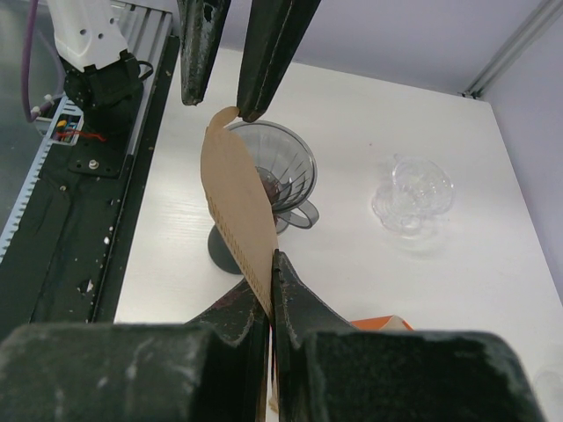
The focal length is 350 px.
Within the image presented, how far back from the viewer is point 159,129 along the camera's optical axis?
57.0cm

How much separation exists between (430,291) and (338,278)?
15.4 cm

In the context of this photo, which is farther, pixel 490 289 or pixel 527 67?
pixel 527 67

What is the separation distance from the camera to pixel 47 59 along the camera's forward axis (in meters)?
0.585

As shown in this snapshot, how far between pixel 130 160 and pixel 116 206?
82 millimetres

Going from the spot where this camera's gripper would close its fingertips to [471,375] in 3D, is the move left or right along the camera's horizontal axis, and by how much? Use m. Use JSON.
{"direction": "right", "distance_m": 0.021}

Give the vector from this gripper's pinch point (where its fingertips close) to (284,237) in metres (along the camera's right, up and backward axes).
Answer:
(0.009, -0.016, -0.377)

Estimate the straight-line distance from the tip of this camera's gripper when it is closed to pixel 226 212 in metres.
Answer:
0.057

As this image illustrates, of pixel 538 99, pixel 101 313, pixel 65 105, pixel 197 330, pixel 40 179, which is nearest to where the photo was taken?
pixel 197 330

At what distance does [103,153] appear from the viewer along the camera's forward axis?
515 mm

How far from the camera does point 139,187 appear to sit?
20.34 inches

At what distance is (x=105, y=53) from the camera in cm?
40.5

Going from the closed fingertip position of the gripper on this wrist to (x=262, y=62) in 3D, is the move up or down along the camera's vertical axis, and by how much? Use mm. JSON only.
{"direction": "up", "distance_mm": 61}

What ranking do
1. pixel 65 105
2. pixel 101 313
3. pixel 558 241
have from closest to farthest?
pixel 101 313, pixel 65 105, pixel 558 241

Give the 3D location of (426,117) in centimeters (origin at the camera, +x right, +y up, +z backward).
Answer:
(30.8, 20.5, -72.8)

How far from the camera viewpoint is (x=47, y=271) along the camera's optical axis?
427mm

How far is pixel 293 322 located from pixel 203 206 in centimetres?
46.0

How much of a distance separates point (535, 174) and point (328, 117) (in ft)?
1.392

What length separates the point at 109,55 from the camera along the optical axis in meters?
0.412

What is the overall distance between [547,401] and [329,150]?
50.8 centimetres

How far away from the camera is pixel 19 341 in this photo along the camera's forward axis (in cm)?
3.3

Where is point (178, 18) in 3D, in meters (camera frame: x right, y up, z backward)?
(-0.213, 0.405, -0.706)

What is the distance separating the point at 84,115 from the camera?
0.509 meters

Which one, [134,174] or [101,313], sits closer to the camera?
[101,313]

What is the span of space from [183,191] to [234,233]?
451 millimetres

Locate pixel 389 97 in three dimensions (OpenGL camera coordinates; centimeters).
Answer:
(23.0, 24.9, -73.1)

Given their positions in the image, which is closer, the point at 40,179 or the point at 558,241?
the point at 40,179
